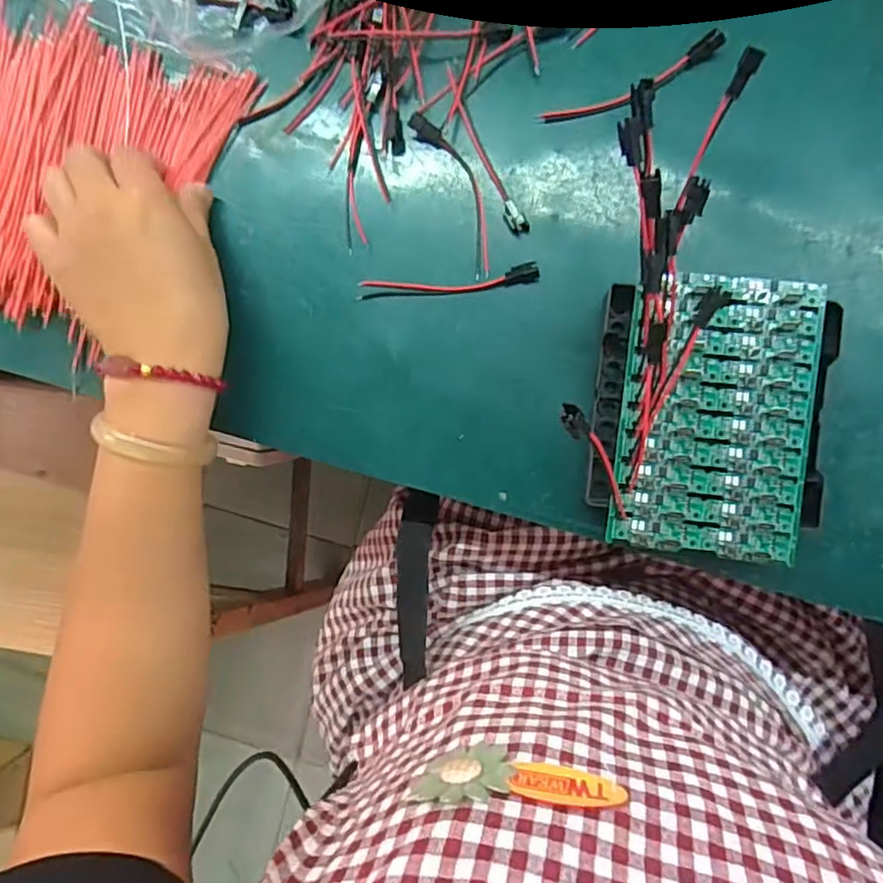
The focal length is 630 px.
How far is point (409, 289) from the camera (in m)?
0.348
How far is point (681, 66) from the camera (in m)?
0.336
